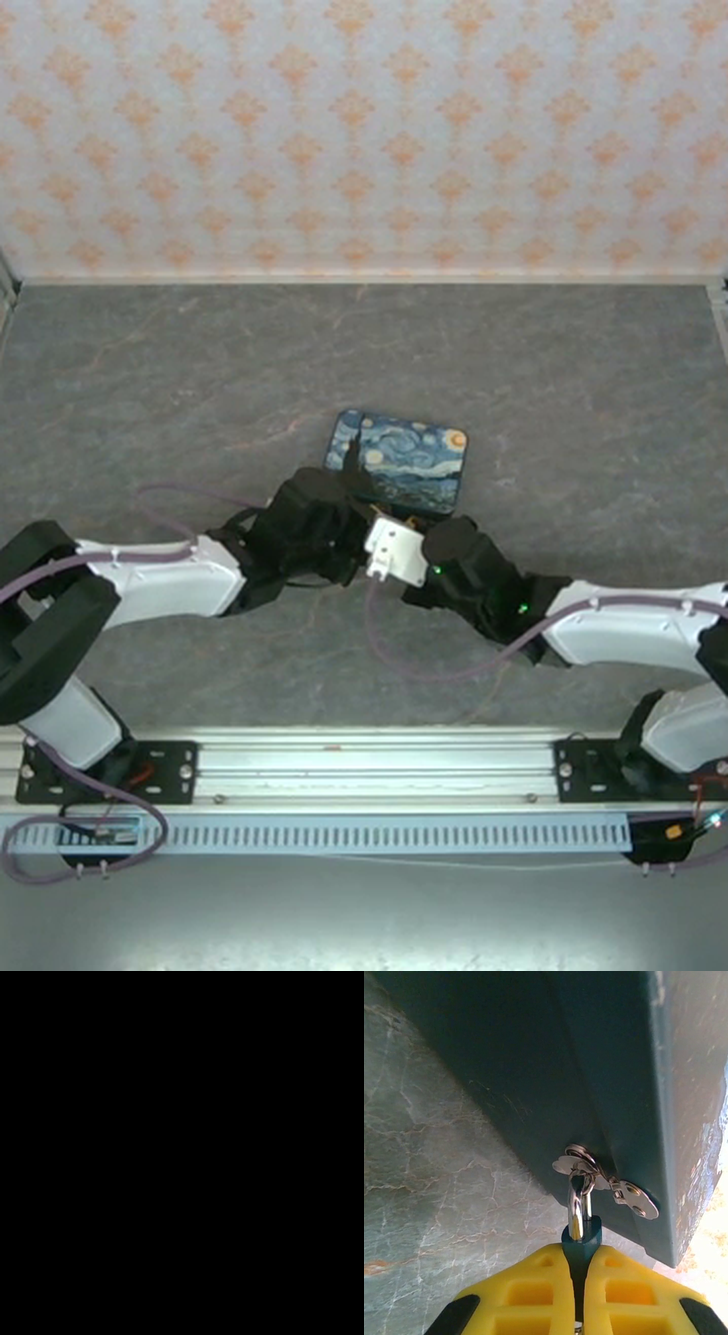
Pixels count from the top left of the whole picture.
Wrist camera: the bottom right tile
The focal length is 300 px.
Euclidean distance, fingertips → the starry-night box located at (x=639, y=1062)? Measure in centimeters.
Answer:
6.7 centimeters
